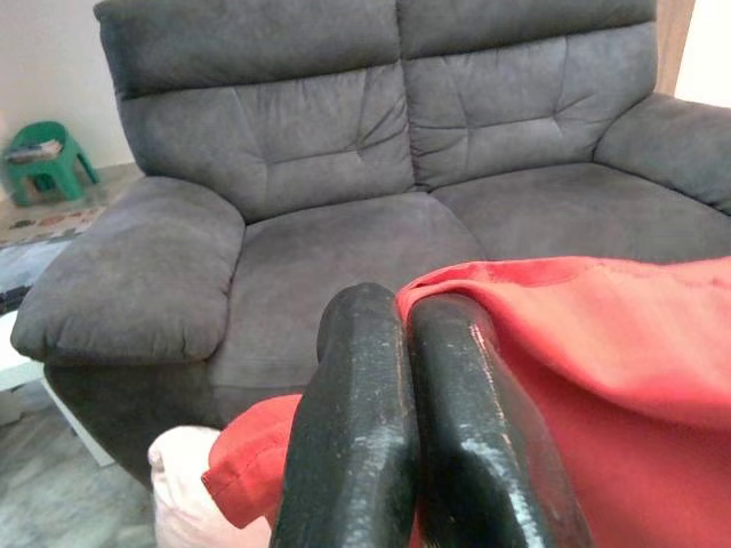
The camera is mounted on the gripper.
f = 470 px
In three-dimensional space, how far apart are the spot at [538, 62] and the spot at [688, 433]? They're about 120.2 cm apart.
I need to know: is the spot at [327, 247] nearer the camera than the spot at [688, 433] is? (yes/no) No
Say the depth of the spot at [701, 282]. Estimated at 10.4 cm.
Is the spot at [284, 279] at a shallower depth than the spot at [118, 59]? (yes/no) Yes
